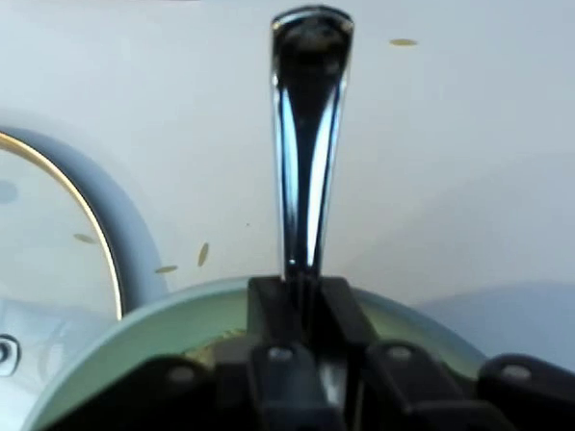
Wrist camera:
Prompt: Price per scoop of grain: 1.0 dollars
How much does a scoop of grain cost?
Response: 1.0 dollars

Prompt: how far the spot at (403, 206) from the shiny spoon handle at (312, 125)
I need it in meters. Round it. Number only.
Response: 0.10

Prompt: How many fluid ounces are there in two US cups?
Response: 16 fluid ounces

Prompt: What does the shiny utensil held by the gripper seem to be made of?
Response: It seems to be made of polished metal.

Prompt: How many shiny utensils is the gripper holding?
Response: Just one

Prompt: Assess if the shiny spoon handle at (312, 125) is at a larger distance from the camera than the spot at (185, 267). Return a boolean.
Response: False

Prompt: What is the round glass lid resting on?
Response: The white surface

